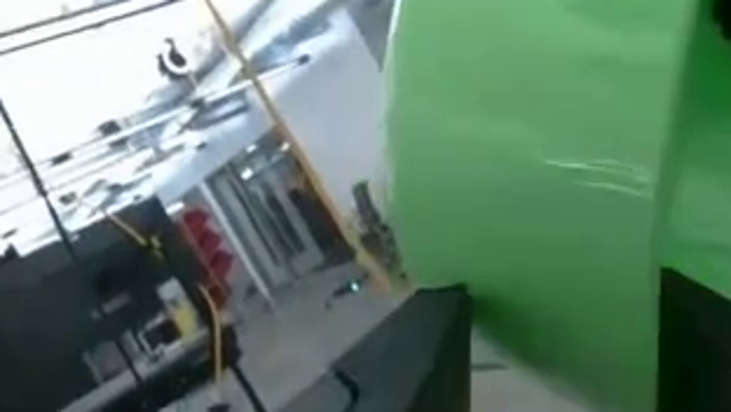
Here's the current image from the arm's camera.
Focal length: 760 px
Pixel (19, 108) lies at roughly 3.06 m from the camera.
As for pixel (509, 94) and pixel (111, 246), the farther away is pixel (111, 246).
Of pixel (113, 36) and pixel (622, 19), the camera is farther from pixel (113, 36).
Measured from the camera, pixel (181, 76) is 3.22 m away.
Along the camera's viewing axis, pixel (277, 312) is 3.12 m out.
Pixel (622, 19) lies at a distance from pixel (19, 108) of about 3.28 m.
